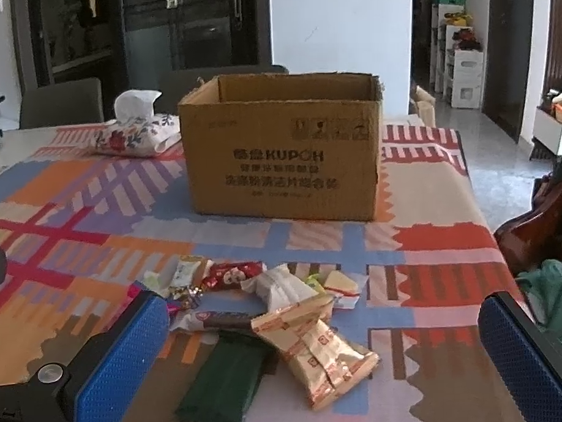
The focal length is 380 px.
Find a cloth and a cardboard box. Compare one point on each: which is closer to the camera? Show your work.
Cloth: pixel (551, 293), depth: about 45.8 cm
Cardboard box: pixel (272, 144), depth: about 41.5 cm
Depths: 41.5 < 45.8
Closer: cardboard box
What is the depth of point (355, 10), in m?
1.47
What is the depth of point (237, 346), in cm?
27.4
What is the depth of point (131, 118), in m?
0.69
